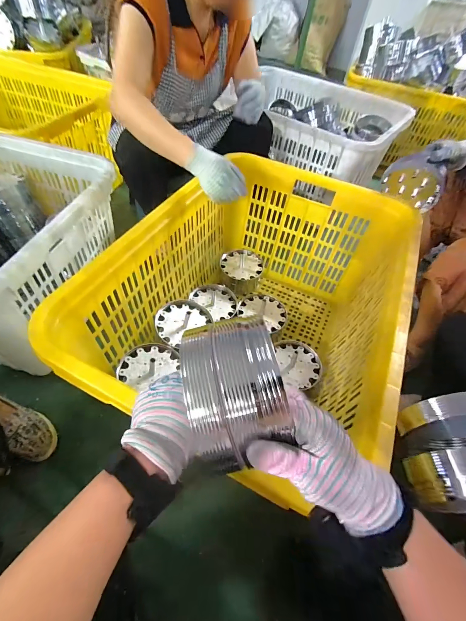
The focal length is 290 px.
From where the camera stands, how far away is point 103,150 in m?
1.190

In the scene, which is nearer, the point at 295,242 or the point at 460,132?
the point at 295,242

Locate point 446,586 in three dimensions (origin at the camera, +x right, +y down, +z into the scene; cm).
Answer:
(18.2, 23.6, 24.8)

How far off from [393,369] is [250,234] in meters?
0.754

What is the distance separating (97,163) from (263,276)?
26.32 inches

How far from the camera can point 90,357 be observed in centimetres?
60.5

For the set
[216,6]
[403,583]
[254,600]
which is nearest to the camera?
[403,583]

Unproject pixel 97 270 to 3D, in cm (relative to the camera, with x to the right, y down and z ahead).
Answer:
(-26.9, -8.0, 55.7)

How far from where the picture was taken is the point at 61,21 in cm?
145.9

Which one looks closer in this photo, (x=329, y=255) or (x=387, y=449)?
(x=387, y=449)

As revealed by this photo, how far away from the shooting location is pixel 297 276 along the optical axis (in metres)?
1.131

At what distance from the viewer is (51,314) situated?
472 mm

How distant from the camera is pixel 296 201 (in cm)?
93.9

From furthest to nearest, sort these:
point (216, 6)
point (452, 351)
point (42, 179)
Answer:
point (42, 179), point (216, 6), point (452, 351)

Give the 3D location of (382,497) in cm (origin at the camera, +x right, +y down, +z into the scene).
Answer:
(12.5, 15.7, 24.3)

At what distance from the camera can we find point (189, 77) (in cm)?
85.2

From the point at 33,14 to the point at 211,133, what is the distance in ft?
3.975

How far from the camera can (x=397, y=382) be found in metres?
0.452

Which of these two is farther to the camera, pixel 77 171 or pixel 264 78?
pixel 264 78

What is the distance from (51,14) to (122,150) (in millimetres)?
1222

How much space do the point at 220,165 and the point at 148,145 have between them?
7.31 inches

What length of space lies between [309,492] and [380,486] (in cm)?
6.3

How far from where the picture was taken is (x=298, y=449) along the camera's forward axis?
248mm
